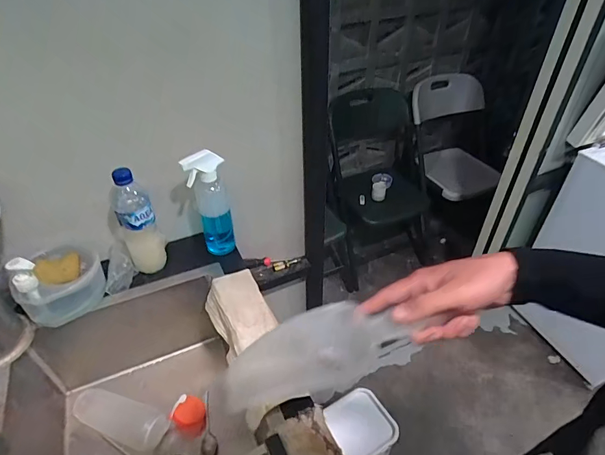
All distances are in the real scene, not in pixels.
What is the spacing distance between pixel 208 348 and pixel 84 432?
275 mm

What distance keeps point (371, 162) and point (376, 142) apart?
0.15 m

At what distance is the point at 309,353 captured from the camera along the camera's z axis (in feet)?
1.37

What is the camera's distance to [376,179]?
2.03 metres

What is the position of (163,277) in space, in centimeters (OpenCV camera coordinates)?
(-27.9, 10.1, 77.5)

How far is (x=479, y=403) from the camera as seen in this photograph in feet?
4.76

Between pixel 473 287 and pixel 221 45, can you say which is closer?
pixel 473 287

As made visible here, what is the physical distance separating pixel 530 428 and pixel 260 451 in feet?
4.36

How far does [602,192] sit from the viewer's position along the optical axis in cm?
145.3

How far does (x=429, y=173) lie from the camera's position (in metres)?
2.06

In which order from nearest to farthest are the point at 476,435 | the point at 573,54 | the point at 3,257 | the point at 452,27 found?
the point at 3,257 < the point at 573,54 < the point at 476,435 < the point at 452,27

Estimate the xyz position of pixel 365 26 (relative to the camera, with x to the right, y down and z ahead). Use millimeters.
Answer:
(254, -816, 1564)

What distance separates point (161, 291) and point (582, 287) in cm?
69.2

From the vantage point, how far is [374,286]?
6.804 ft

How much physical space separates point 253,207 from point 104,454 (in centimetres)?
71.7

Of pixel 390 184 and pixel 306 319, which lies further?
pixel 390 184

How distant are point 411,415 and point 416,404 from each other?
1.74 inches

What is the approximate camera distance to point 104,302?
0.73 metres

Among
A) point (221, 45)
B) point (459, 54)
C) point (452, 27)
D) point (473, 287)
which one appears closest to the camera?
point (473, 287)

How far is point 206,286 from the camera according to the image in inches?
31.32

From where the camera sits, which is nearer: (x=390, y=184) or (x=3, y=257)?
(x=3, y=257)

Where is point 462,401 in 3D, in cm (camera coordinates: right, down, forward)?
(60.3, 65.5, 145.2)

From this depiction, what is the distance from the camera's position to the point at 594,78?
117.2 cm
